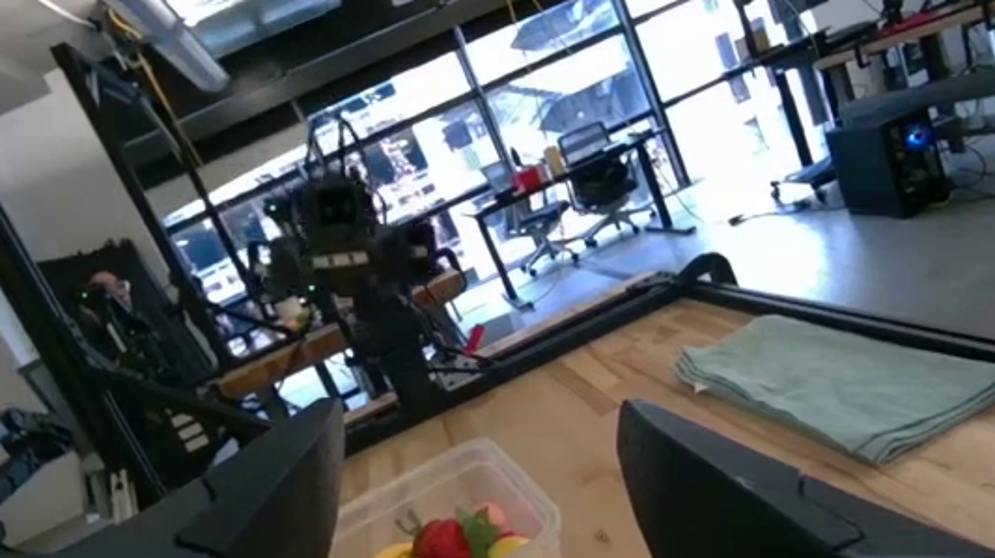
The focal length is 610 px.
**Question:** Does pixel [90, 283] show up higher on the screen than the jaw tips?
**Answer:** Yes.

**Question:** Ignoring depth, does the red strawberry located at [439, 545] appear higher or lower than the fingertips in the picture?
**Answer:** In the picture, the red strawberry located at [439, 545] appears lower than the fingertips.

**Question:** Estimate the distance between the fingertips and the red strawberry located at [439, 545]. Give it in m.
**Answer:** It's 0.308 m.

